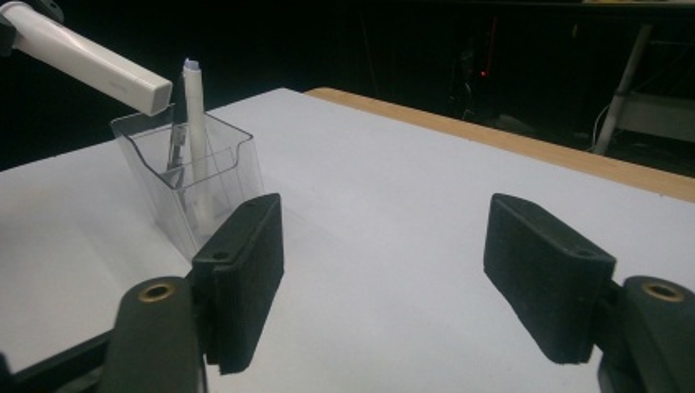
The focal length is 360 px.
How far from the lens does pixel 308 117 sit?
0.55 m

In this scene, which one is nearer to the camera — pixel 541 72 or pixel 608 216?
pixel 608 216

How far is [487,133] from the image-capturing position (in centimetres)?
50.3

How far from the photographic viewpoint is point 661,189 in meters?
0.36

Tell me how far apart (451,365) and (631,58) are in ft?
5.11

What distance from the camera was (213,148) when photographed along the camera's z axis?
0.30m

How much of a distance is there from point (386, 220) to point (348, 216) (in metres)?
0.04

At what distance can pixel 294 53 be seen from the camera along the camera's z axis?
1411mm

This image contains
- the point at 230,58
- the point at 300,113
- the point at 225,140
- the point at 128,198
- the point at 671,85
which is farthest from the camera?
the point at 671,85

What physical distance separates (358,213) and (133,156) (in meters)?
0.19

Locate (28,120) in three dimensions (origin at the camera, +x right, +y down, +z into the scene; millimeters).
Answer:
(-766, -186, 850)

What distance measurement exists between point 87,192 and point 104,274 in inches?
6.19

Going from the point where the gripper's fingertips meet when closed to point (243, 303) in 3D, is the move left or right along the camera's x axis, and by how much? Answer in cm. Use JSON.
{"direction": "left", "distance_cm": 2.9}

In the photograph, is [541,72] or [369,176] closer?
[369,176]

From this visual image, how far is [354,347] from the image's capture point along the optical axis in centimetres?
21.7

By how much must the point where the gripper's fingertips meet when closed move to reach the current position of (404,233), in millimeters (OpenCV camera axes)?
(40, 22, 192)

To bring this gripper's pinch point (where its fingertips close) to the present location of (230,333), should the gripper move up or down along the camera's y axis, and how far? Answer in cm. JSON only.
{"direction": "down", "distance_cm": 1.8}

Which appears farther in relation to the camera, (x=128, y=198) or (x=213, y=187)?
(x=128, y=198)

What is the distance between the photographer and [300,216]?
33.3 centimetres

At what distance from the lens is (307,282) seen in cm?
26.4

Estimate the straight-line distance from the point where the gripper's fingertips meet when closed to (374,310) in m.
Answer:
0.14

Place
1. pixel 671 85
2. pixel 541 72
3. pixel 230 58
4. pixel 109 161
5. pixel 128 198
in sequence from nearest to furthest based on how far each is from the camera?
pixel 128 198 → pixel 109 161 → pixel 230 58 → pixel 671 85 → pixel 541 72

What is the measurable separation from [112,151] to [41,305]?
280 mm

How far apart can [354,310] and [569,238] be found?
184 mm

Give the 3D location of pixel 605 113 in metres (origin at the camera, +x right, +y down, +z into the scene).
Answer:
(1.106, -0.358, 1.506)

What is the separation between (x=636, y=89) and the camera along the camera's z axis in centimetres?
133.8

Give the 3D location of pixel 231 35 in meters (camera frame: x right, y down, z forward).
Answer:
(-0.388, -0.550, 1.198)
